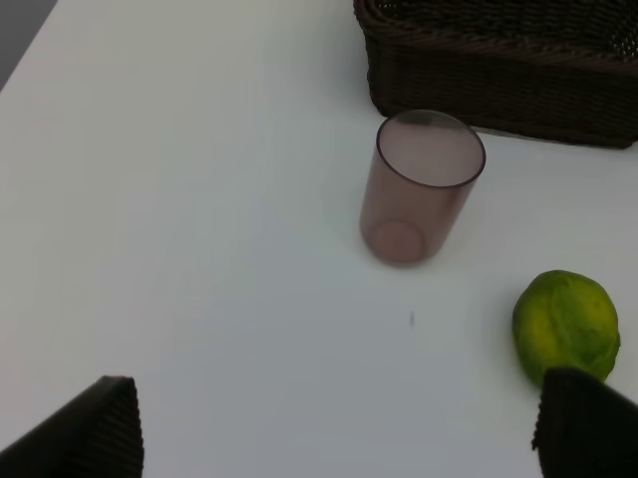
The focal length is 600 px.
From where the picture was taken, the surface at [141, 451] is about 4.8 inches away.
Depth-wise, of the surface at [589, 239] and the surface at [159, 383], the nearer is the surface at [159, 383].
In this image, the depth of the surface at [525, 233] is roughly 18.4 inches.
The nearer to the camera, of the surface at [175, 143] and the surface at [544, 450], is the surface at [544, 450].
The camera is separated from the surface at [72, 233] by 16.6 inches.
